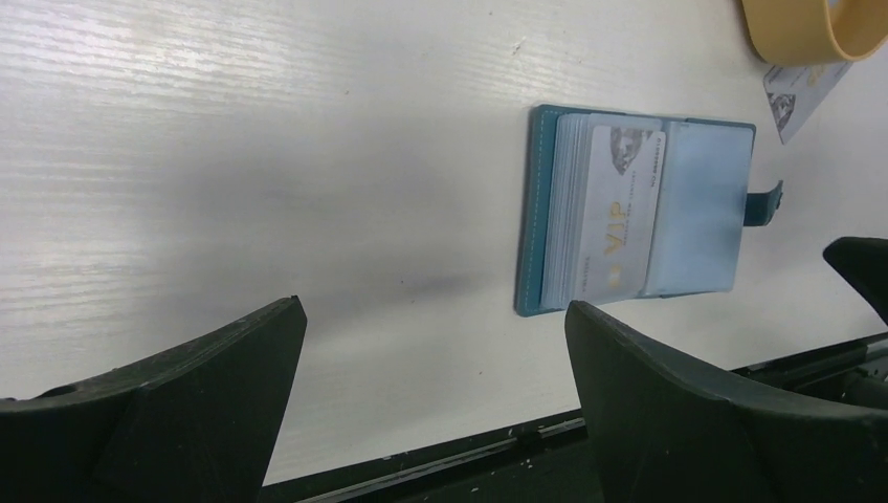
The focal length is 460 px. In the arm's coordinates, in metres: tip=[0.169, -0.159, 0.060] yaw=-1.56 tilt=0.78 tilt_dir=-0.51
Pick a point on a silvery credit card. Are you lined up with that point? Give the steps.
Silvery credit card: at (627, 147)
Spot straight below the gripper: (385, 267)
Offset right in the picture ≈ 0.121 m
Offset up in the picture ≈ 0.052 m
Picture right, in the arm's axes = (cos(yaw), sin(yaw)) = (cos(-1.56), sin(-1.56)) = (0.011, -1.000)
Picture up, in the arm's axes = (-sin(yaw), cos(yaw)) = (1.000, 0.011)
Move = offset right × picture right + offset up × picture up = 0.121 × (0.011, -1.000) + 0.052 × (1.000, 0.011) = (0.053, -0.120) m
Goal = tip + move = (0.169, -0.159) + (0.053, -0.120) = (0.222, -0.279) m
Distance to move = √(0.053² + (-0.120)²) = 0.131 m
Lined up (within 0.02 m)? 0.131 ≥ 0.02, so no
